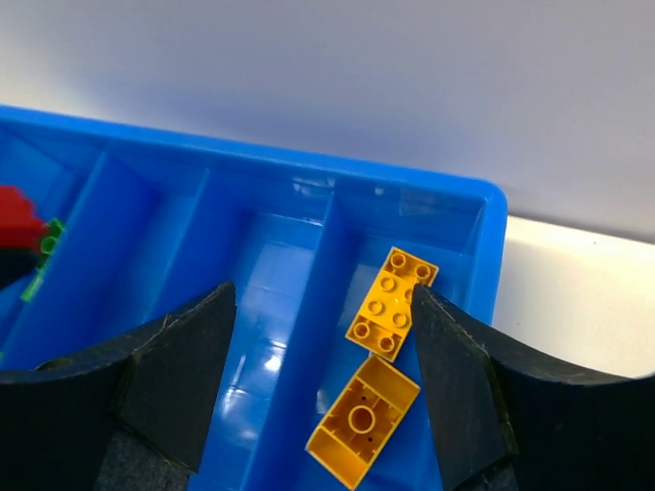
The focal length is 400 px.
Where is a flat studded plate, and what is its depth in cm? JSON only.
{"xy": [392, 303], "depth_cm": 24.2}
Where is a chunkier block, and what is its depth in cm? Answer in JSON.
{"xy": [363, 421], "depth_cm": 20.5}
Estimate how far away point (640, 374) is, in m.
0.229
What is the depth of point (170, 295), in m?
0.238
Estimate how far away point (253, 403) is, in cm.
25.6
